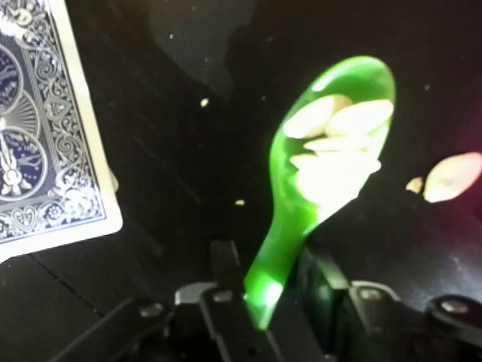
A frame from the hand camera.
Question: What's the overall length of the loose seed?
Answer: I'd guess 2.3 cm.

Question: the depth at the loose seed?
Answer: Maybe 17.0 cm.

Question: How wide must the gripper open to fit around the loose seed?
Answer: My estimate is 1.4 cm.

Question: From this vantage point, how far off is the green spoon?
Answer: About 15.7 cm from the camera.

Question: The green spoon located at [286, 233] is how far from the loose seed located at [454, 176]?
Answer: I'd say 6.4 cm.

